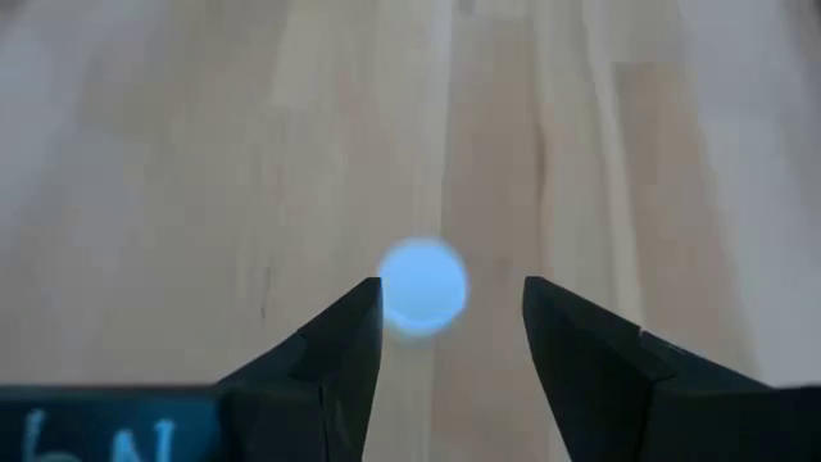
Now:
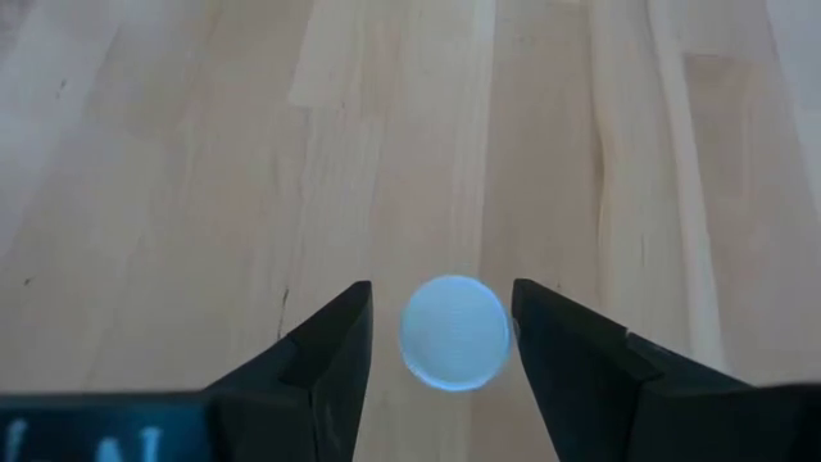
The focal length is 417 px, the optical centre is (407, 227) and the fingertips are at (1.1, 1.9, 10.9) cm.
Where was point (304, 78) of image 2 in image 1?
[281, 85]
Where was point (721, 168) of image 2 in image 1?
[643, 168]
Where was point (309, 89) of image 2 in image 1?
[286, 95]
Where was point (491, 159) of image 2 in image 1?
[449, 160]
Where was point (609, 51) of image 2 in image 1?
[550, 61]
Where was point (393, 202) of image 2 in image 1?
[361, 200]
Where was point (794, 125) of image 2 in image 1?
[701, 129]
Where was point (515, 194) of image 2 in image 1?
[469, 192]
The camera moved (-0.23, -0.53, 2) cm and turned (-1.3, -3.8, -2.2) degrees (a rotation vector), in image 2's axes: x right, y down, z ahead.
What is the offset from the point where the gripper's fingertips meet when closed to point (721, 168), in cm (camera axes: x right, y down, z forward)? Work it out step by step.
Match in image 1: (643, 168)
Lens distortion: small
Without the rotation = (643, 168) rotated by (1.3, 3.8, 2.2) degrees = (684, 166)
Disparity in x = 684 − 721 = -37 px
Pixels from centre = 684 − 407 = 277 px
Depth = (focal length × move right − pixels from centre × move ahead) / disparity = (417 × (-0.23) − 277 × 2) / (-37) = (-95.91 − 554) / (-37) = -649.91 / (-37) = 17.6 cm
Right of the camera ≈ 13.5 cm
Down from the camera ≈ -2.5 cm
From the fingertips = (right, down, depth) − fingertips = (13.5, -2.5, 17.6) − (1.1, 1.9, 10.9) = (12.4, -4.4, 6.7) cm
If I closed now, would that point be between the fingertips? no
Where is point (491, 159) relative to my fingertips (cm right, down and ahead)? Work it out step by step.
Match in image 1: (449, 160)
Lens distortion: small, but the shift is too small to rely on once the turn is undone
Depth by eye ≈ 18.4 cm
Right of the camera = (x − centre x) × depth / focal length = (491 − 407) × 18.4 / 417 = 3.7 cm
Down from the camera = (y − centre y) × depth / focal length = (159 − 227) × 18.4 / 417 = -3.0 cm
From the fingertips = (right, down, depth) − fingertips = (3.7, -3.0, 18.4) − (1.1, 1.9, 10.9) = (2.6, -4.9, 7.5) cm
If I closed now, would that point be between the fingertips? no
